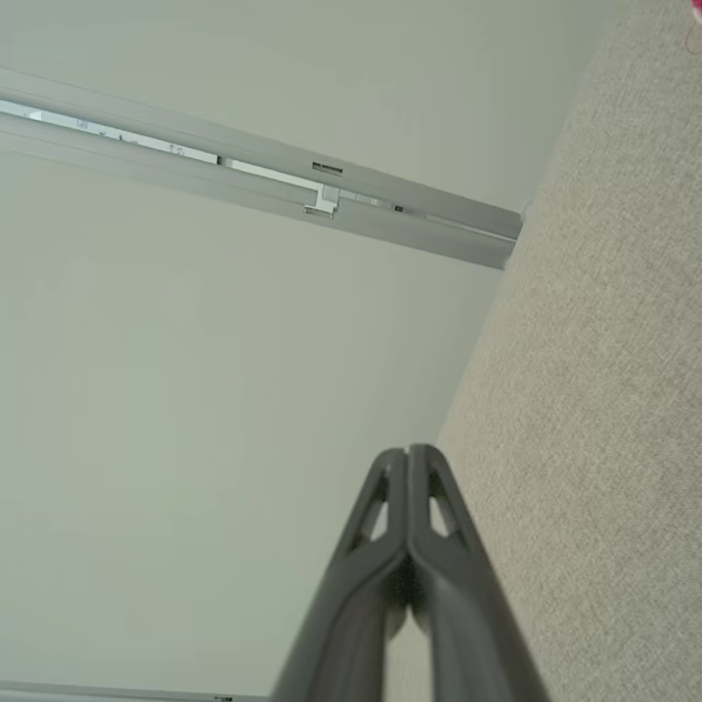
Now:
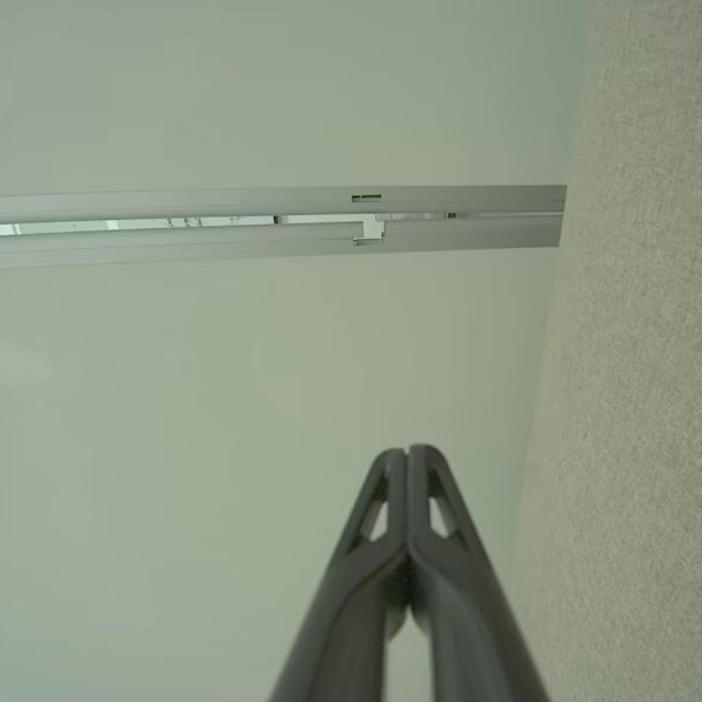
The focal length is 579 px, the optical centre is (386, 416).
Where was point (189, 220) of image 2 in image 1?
[135, 137]
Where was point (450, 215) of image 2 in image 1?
[398, 208]
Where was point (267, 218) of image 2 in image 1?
[210, 156]
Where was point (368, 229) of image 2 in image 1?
[320, 200]
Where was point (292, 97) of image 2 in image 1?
[276, 44]
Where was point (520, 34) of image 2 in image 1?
[510, 57]
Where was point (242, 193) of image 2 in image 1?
[200, 126]
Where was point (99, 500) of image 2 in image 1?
out of view
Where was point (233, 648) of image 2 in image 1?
[75, 597]
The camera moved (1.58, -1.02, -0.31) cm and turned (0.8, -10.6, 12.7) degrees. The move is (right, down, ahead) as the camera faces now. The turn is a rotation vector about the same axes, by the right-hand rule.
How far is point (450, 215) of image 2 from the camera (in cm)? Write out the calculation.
Same point in image 1: (398, 208)
Lens distortion: small
Corrected for the turn = (398, 208) rotated by (-0.8, 10.6, -12.7) degrees = (459, 205)
Parallax in y = 205 - 215 = -10 px
Pixels from centre = 205 - 416 = -211 px
Depth = (focal length · move down - pixels from centre · move ahead) / parallax = (579 · (-1.02) - (-211) · (-0.31)) / (-10) = (-590.58 - 65.41) / (-10) = -655.99 / (-10) = 65.6 cm
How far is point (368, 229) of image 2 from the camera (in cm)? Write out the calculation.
Same point in image 1: (320, 200)
Lens distortion: small
Corrected for the turn = (320, 200) rotated by (-0.8, 10.6, -12.7) degrees = (382, 219)
Parallax in x = 382 - 368 = 14 px
Pixels from centre = 382 - 386 = -4 px
Depth = (focal length · move right - pixels from centre · move ahead) / parallax = (579 · 1.58 - (-4) · (-0.31)) / 14 = (914.82 - 1.24) / 14 = 913.58 / 14 = 65.3 cm
